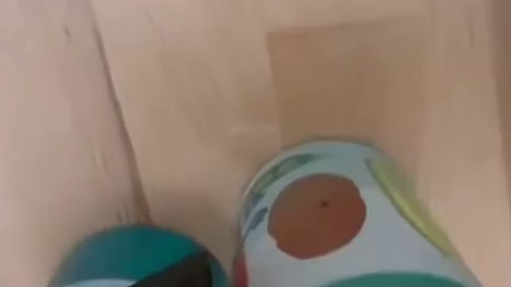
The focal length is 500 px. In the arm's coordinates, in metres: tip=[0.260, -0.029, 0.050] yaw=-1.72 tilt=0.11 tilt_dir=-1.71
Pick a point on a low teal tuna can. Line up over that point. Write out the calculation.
Low teal tuna can: pixel (125, 255)
Spot straight below the gripper: (337, 174)
Error right in the picture ≈ -0.065 m
Error up in the picture ≈ -0.017 m
Picture right, in the arm's axes = (cos(yaw), sin(yaw)) = (cos(-1.72), sin(-1.72)) = (-0.149, -0.989)
Picture up, in the arm's axes = (-sin(yaw), cos(yaw)) = (0.989, -0.149)
Move = error right × picture right + error up × picture up = -0.065 × (-0.149, -0.989) + (-0.017) × (0.989, -0.149) = (-0.007, 0.067) m
New position = tip + move = (0.260, -0.029) + (-0.007, 0.067) = (0.253, 0.038) m
Distance to move = √((-0.007)² + 0.067²) = 0.067 m
Lined up before the move (within 0.02 m)? 0.067 ≥ 0.02, so no
